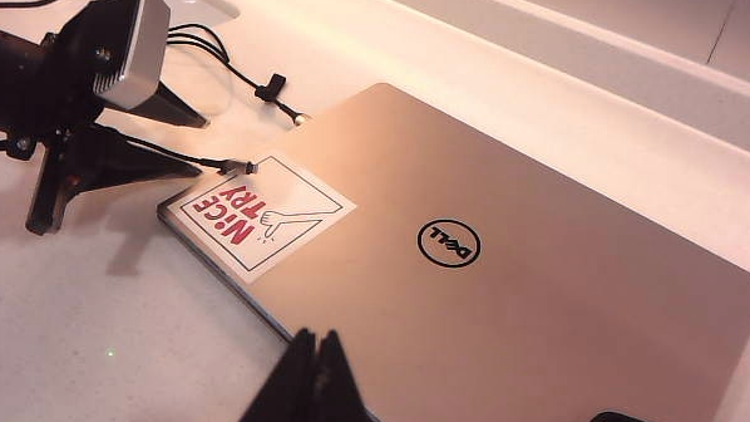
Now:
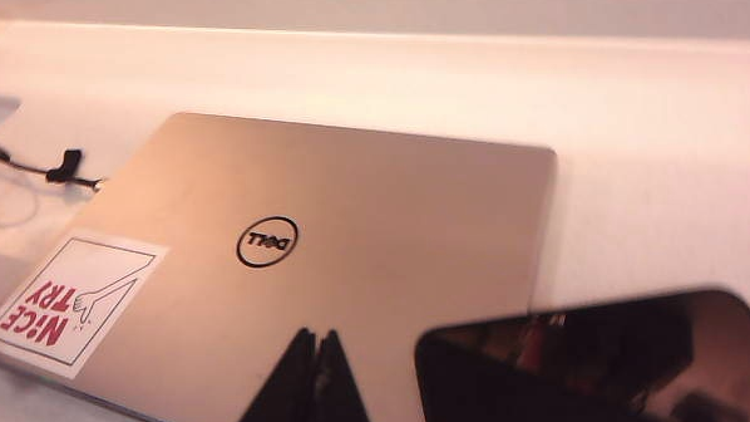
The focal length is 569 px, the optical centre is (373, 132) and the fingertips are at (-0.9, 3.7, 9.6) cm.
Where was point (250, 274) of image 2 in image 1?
[425, 265]
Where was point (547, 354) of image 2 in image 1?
out of view
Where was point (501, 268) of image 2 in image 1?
[687, 382]
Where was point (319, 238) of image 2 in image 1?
[498, 262]
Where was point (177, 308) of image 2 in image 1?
[353, 265]
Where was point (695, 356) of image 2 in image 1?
out of view
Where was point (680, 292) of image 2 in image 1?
out of view
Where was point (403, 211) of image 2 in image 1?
[591, 276]
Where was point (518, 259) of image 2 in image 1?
[708, 382]
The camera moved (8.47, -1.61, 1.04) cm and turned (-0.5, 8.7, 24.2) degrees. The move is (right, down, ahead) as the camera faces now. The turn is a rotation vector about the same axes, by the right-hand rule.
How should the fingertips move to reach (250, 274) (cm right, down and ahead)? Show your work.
Match in image 1: (425, 265)
Lens distortion: small
Without the rotation = (425, 265) rotated by (0.5, -8.7, -24.2) degrees = (389, 244)
Shift in x = 389 − 250 = 139 px
Pixels from centre = 389 − 373 = 16 px
Depth = (focal length × move right − pixels from centre × move ahead) / shift = (569 × 8.47 − 16 × 1.04) / 139 = (4819.43 − 16.64) / 139 = 4802.79 / 139 = 34.6 cm
Right of the camera = (x − centre x) × depth / focal length = (250 − 373) × 34.6 / 569 = -7.5 cm
Down from the camera = (y − centre y) × depth / focal length = (274 − 132) × 34.6 / 569 = 8.6 cm
From the fingertips = (right, down, depth) − fingertips = (-7.5, 8.6, 34.6) − (-0.9, 3.7, 9.6) = (-6.6, 4.9, 25.0) cm
Between the fingers? no
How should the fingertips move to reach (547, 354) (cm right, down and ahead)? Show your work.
Match in image 1: out of view, so can't triangulate
Depth ≈ 27.9 cm
Right of the camera = (x − centre x) × depth / focal length = (547 − 373) × 27.9 / 569 = 8.5 cm
Down from the camera = (y − centre y) × depth / focal length = (354 − 132) × 27.9 / 569 = 10.9 cm
From the fingertips = (right, down, depth) − fingertips = (8.5, 10.9, 27.9) − (-0.9, 3.7, 9.6) = (9.4, 7.2, 18.3) cm
Between the fingers? no
